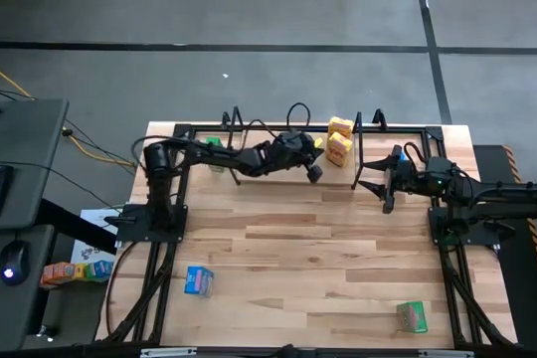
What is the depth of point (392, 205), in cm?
78.5
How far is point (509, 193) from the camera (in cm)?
74.6
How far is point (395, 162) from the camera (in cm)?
83.4
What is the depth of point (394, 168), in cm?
83.3
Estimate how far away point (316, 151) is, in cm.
100.0
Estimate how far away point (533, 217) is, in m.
0.800
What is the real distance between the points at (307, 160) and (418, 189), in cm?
32.9
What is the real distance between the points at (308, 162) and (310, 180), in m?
0.058
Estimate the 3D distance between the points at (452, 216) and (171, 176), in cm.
76.1
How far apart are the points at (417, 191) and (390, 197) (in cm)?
8.0
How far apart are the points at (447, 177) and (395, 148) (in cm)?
16.2
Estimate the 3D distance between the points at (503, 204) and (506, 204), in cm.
0.7
